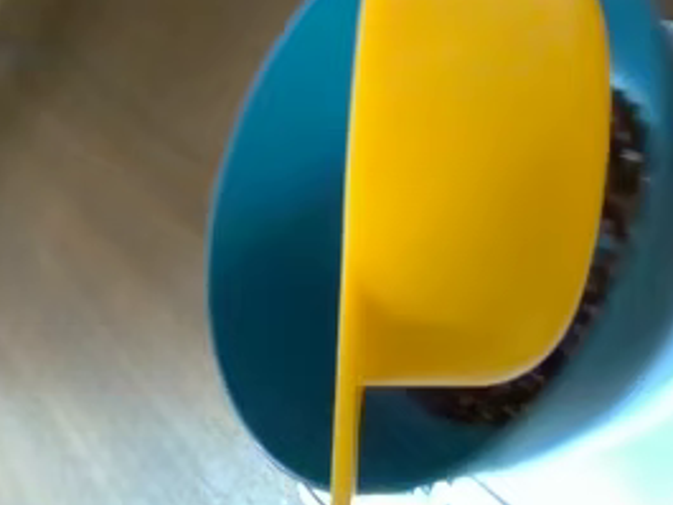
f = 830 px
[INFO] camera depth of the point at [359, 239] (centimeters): 10
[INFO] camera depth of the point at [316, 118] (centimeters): 30
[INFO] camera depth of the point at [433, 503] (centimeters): 29
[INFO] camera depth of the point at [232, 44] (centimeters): 51
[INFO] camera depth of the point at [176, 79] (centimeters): 56
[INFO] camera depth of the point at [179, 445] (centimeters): 45
